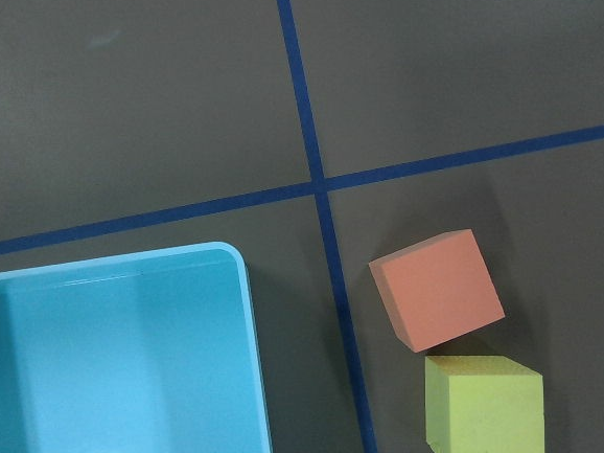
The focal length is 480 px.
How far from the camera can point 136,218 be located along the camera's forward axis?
0.396 m

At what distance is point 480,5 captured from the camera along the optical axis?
1.344ft

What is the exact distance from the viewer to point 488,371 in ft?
1.020

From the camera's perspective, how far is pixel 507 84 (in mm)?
405

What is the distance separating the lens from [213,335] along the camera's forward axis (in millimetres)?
384

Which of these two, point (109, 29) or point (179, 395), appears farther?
point (109, 29)

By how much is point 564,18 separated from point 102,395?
48.8 cm

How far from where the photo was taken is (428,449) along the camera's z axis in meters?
0.380

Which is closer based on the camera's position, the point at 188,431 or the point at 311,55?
the point at 188,431

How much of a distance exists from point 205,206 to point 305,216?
3.24 inches

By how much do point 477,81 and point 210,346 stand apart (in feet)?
1.006

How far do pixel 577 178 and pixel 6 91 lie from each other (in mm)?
478

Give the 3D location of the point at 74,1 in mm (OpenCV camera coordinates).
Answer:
(-193, -190, 411)

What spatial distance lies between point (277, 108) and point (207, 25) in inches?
3.62

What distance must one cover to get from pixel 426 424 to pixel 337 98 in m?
0.267

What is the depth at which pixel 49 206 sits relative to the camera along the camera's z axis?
39.8 centimetres

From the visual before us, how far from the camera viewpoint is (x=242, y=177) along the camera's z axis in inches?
15.72

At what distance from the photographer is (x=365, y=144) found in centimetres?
40.1

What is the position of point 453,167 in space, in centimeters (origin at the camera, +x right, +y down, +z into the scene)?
(12.3, -4.8, 39.9)

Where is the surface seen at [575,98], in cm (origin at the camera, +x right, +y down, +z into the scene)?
(22.4, -10.5, 40.4)
